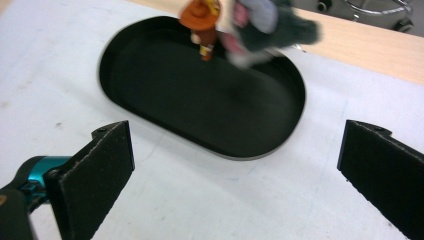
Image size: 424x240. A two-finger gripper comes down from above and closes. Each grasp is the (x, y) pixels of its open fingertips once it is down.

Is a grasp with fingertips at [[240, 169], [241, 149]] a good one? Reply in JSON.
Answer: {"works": true}

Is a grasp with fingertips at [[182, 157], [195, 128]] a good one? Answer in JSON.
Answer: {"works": false, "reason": "slips"}

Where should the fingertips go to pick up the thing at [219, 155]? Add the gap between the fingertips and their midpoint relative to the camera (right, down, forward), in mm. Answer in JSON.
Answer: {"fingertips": [[216, 165], [221, 142]], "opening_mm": 30, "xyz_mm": [9, 43, 270]}

